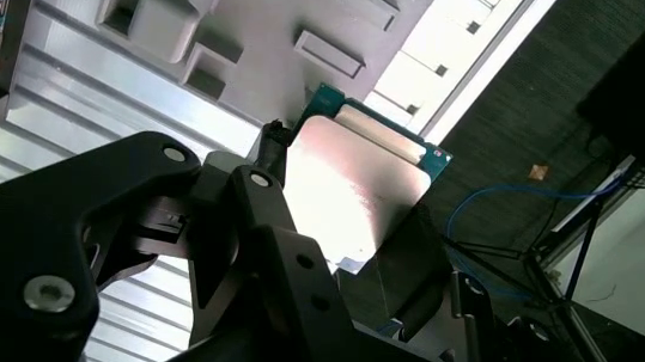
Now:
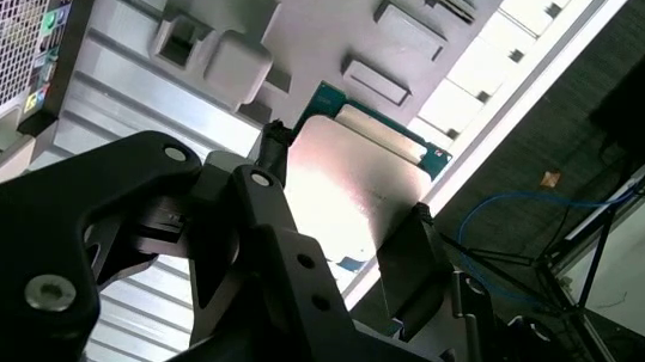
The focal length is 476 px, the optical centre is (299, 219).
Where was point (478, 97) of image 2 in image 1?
[436, 71]
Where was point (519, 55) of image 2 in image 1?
[476, 26]
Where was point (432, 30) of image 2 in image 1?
out of view
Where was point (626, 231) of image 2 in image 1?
[614, 224]
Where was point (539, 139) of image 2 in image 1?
[526, 131]
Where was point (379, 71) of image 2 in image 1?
[332, 42]
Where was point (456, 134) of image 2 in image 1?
[415, 109]
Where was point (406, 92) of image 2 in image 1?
[360, 64]
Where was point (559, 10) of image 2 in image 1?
out of view
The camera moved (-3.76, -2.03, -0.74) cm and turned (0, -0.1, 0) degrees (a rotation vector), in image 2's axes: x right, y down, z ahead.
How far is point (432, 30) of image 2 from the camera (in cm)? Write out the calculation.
Match in image 1: out of view, so can't triangulate
Depth by eye ≈ 36.1 cm
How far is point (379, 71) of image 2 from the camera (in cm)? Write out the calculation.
Match in image 1: (332, 42)
Lens distortion: small
With the camera's turn undone = (332, 42) rotated by (0, 0.1, 0) degrees = (333, 42)
Disparity in x = 333 - 379 = -46 px
Pixels from centre = 333 - 299 = 34 px
Depth = (focal length · move right - pixels from centre · move ahead) / disparity = (476 · (-3.76) - 34 · (-0.74)) / (-46) = (-1789.76 - (-25.16)) / (-46) = -1764.6 / (-46) = 38.4 cm
